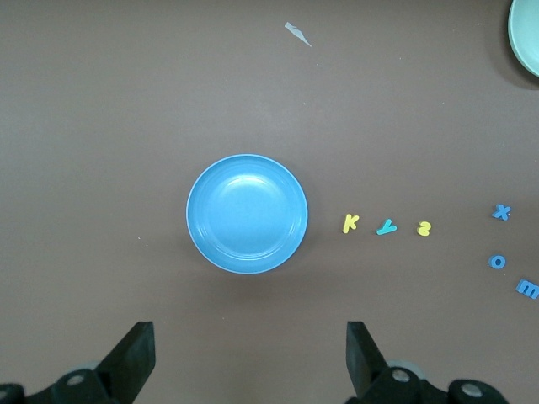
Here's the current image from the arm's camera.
> Am I, at my fingertips, closer than 67 centimetres to the blue plate at pixel (248, 214)? (yes/no)
Yes
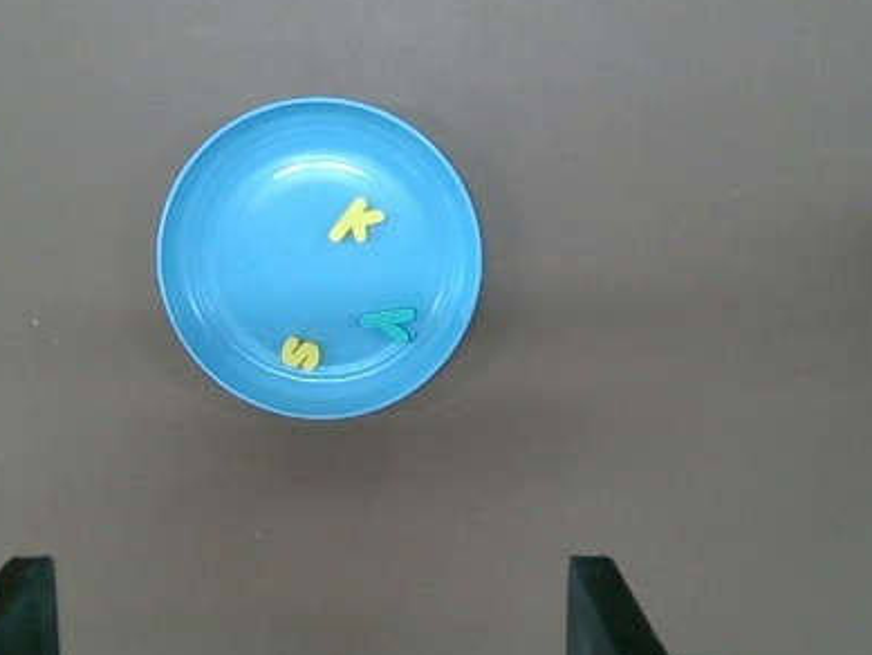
> Am I, at my fingertips, closer than 20 centimetres to the blue plate at pixel (321, 243)? (yes/no)
No
